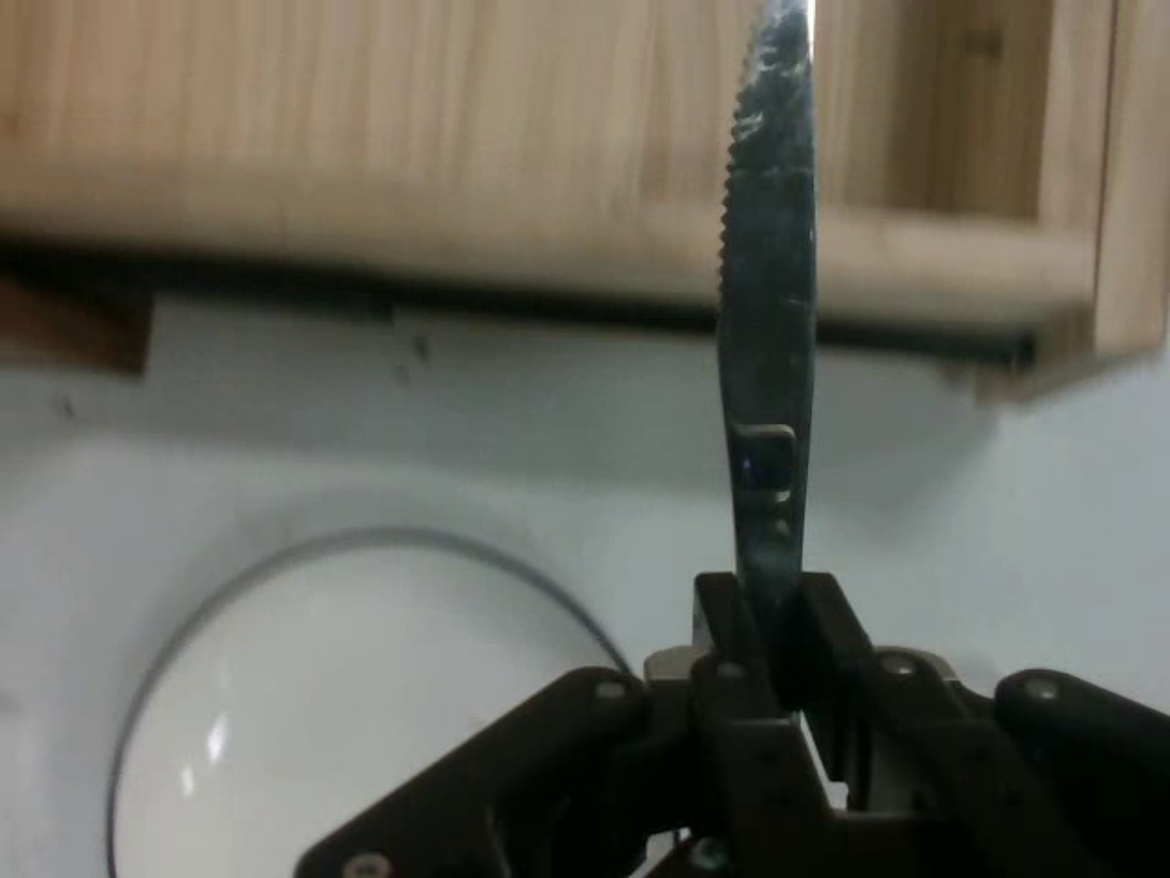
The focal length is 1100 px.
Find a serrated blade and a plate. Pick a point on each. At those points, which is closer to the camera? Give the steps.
Serrated blade: pixel (768, 277), depth ≈ 16.7 cm
Plate: pixel (348, 695), depth ≈ 36.2 cm
Compare the depths: 16.7 < 36.2
Closer: serrated blade
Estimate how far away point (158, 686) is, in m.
0.350
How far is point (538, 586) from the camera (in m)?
0.352
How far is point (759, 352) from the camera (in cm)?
16.9
